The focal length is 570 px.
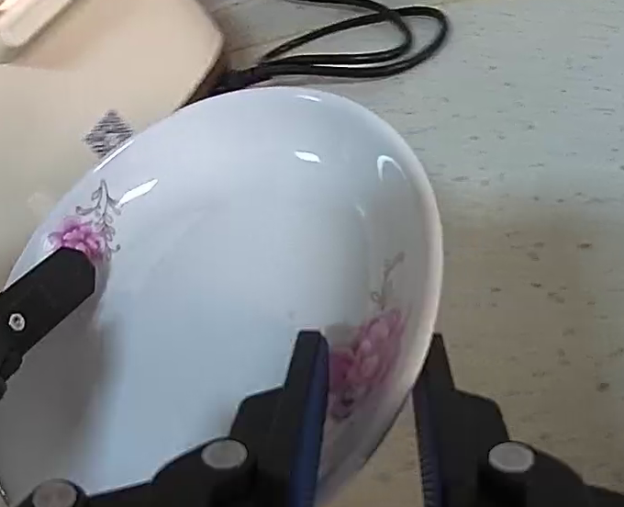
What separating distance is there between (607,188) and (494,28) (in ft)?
0.486

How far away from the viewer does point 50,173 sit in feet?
0.892

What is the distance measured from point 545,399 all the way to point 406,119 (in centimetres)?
17.0

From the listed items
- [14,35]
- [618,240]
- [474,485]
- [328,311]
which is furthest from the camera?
[14,35]

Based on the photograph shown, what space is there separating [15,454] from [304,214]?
123 millimetres

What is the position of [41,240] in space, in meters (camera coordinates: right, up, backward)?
(-0.098, 0.003, -0.188)

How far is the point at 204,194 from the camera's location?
0.192m

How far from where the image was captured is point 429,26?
33.0cm

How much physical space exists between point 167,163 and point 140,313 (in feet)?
0.175

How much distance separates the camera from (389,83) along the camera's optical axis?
0.310m

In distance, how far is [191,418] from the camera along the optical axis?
158mm

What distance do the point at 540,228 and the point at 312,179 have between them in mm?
88

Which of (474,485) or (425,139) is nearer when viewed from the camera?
(474,485)

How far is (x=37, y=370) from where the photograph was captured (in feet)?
0.575

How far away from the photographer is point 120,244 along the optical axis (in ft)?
0.645

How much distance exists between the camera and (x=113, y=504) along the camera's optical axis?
7.6 cm

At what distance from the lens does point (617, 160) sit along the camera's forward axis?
0.638ft

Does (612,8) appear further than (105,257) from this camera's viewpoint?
Yes

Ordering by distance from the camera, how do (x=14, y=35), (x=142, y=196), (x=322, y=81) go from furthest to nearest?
(x=322, y=81) → (x=14, y=35) → (x=142, y=196)

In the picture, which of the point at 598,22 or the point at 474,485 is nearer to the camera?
the point at 474,485

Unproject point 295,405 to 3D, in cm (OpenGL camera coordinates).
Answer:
(-0.3, -2.6, -9.5)

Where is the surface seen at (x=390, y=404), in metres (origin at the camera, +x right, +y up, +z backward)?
(0.015, -0.029, -0.106)

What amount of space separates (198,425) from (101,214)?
0.283 ft
